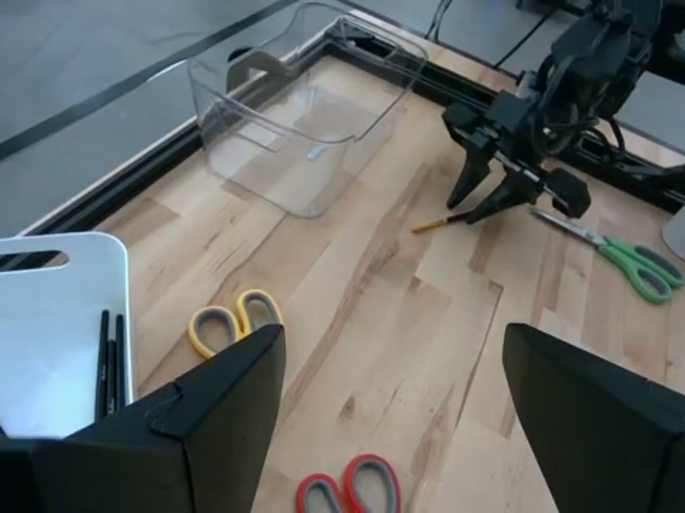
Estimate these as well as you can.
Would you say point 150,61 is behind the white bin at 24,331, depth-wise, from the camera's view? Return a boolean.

true

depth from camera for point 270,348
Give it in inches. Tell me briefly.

Relative to the camera, point 270,348 sits at a depth of 3.6 in.

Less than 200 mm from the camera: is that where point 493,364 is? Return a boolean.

false

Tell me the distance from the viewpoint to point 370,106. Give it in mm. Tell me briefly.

Point 370,106 appears at a camera distance of 639 mm.

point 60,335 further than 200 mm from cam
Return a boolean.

true

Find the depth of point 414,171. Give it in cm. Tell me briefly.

The distance from the camera to point 414,171 is 56.8 cm.

